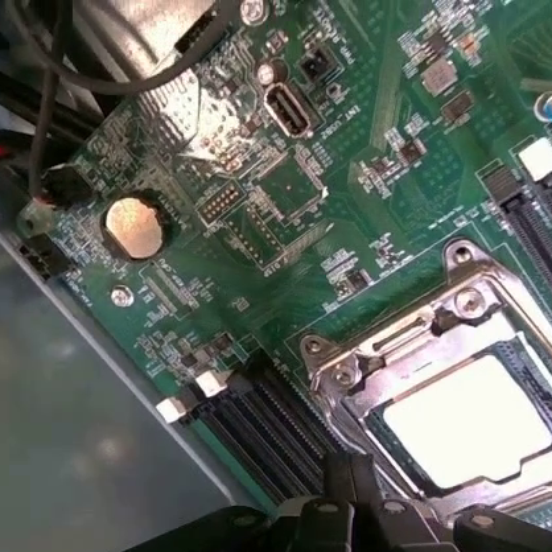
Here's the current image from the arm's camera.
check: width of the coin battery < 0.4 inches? No.
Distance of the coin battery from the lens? 6.5 inches.
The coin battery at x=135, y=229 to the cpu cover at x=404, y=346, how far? 3.7 inches.
